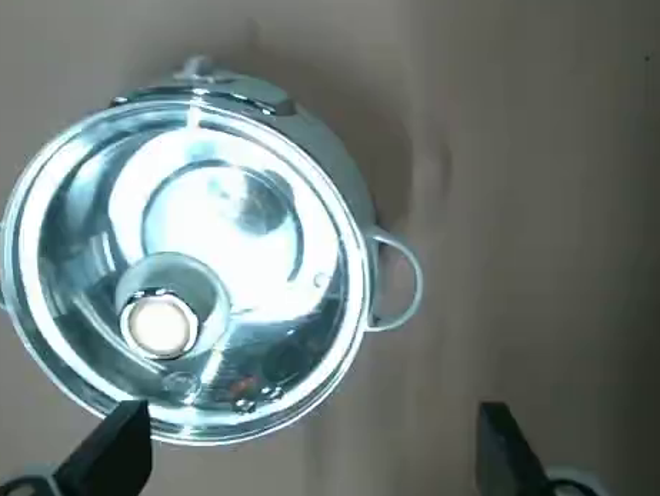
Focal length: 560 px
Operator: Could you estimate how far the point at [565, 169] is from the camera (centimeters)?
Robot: 46 cm
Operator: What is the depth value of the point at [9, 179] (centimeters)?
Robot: 50 cm
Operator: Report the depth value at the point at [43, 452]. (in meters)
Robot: 0.59 m
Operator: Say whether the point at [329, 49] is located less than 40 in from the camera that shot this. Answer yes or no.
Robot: yes
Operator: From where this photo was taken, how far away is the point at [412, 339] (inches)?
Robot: 21 in
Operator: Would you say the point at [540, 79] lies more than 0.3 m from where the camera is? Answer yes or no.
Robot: yes
